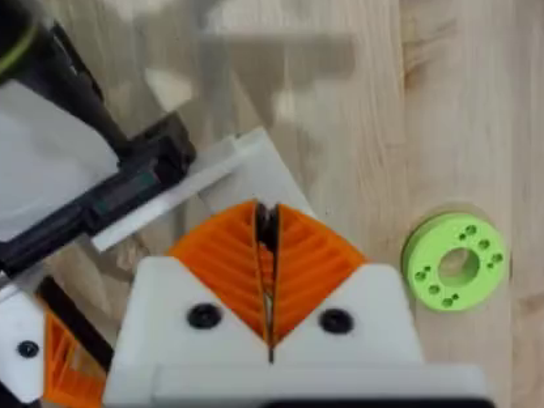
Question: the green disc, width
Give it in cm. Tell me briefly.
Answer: Best guess: 8.5 cm.

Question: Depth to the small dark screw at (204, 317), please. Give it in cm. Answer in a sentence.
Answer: It's roughly 12.6 cm from the lens.

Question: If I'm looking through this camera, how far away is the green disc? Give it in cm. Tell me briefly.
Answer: Roughly 40.4 cm from the viewpoint.

